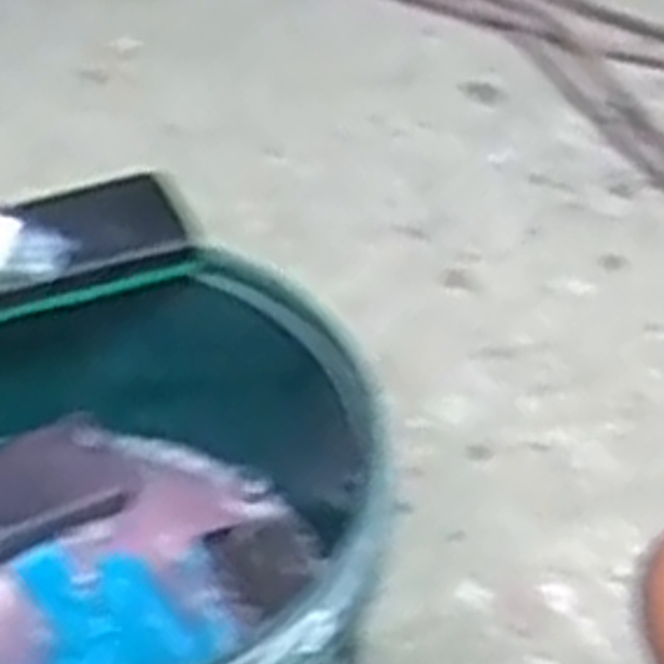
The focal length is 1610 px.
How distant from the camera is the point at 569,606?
1.137 meters

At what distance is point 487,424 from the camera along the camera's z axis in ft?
4.149

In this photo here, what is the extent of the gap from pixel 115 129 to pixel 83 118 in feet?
0.115

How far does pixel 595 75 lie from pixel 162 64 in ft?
1.429

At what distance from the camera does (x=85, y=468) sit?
94.7cm

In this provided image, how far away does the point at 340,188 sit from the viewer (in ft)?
4.961

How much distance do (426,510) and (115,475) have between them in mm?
319

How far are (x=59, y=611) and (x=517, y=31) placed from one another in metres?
0.949

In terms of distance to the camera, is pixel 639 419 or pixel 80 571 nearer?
pixel 80 571

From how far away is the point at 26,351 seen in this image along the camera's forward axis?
0.886m

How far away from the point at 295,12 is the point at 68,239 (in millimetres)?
815

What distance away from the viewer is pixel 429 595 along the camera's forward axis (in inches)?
44.56

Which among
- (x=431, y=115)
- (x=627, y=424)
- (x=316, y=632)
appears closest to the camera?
(x=316, y=632)

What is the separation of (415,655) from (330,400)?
324 millimetres

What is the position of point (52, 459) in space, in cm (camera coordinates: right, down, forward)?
(-16.3, 7.4, 94.6)

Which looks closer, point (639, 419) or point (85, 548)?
point (85, 548)

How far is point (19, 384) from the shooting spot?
0.895 m

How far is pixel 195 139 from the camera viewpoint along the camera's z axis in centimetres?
153.5

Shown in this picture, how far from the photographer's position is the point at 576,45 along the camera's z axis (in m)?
1.637

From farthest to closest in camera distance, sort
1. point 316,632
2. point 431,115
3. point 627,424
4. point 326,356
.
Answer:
1. point 431,115
2. point 627,424
3. point 326,356
4. point 316,632

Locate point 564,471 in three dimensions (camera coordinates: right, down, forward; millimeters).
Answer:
(178, 105, 1245)

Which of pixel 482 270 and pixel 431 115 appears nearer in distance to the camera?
pixel 482 270

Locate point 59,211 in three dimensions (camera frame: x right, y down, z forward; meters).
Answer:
(-0.148, -0.066, 0.873)
